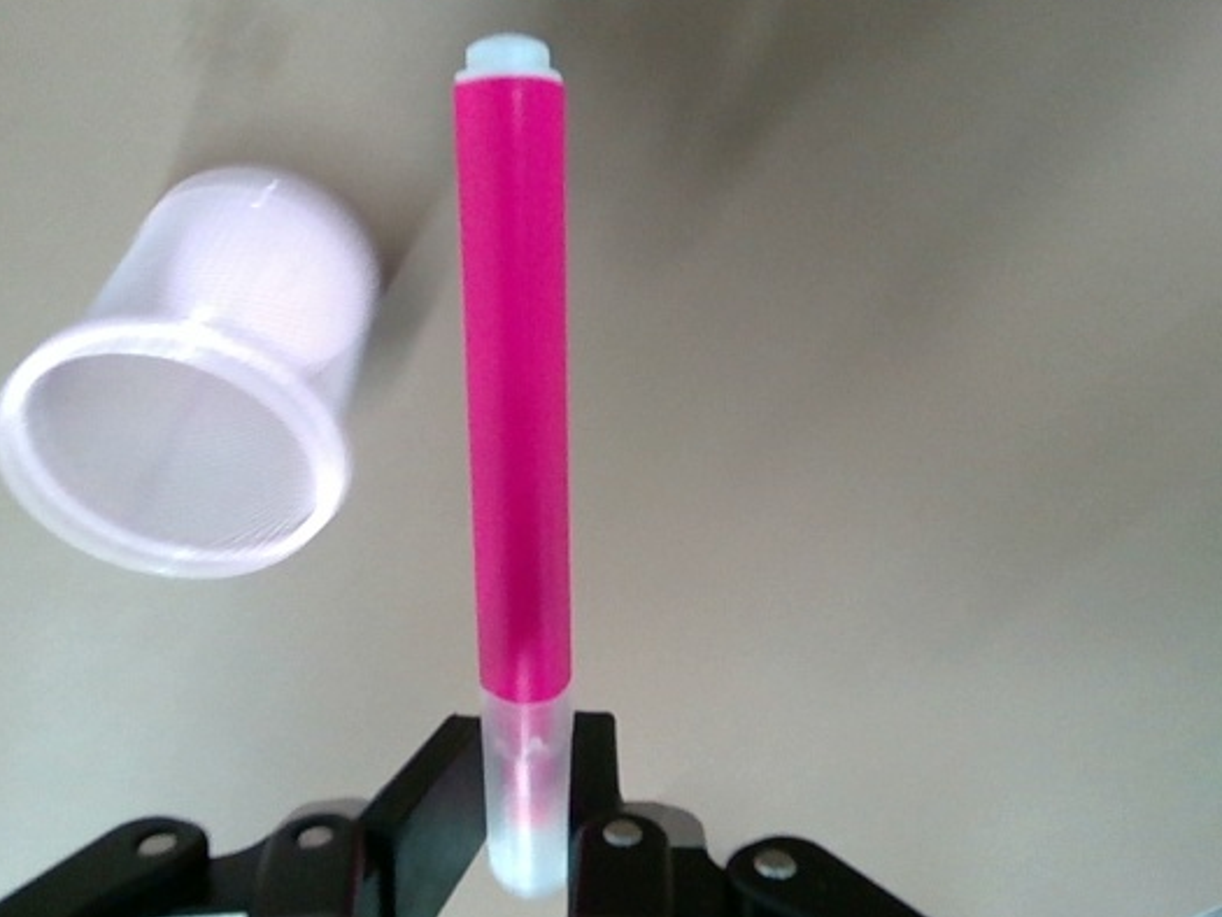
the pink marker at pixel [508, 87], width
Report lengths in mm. 14
